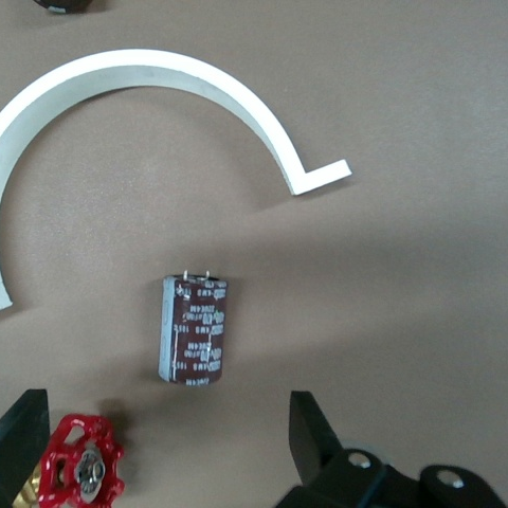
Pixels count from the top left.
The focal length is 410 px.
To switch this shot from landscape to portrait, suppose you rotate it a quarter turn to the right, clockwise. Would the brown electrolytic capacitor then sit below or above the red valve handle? below
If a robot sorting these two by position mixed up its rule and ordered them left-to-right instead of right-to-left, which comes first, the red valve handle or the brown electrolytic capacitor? the red valve handle
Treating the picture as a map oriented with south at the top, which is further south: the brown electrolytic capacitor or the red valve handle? the brown electrolytic capacitor
